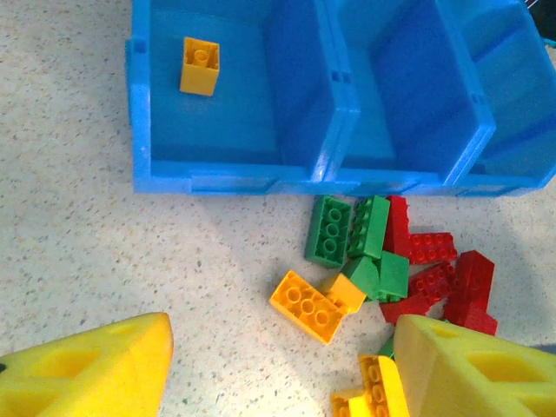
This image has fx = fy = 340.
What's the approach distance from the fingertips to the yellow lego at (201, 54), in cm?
27.5 centimetres along the approach axis.

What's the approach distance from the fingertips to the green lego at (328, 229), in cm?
21.8 centimetres along the approach axis.

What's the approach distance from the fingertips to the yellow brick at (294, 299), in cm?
15.7 centimetres along the approach axis.

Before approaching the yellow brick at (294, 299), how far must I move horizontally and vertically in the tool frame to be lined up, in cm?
You'd move 1.0 centimetres right and 13.0 centimetres down.

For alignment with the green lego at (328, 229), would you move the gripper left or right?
That's right.

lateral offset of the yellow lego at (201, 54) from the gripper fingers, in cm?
Something like 7.7 centimetres left.

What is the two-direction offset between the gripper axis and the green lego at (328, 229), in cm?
The gripper should go 4.4 centimetres right and 9.6 centimetres down.

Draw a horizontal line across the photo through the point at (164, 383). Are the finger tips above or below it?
The finger tips appear above the point at (164, 383) in the photo.

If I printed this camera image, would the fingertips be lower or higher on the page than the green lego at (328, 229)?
In the camera image, the fingertips appear lower than the green lego at (328, 229).

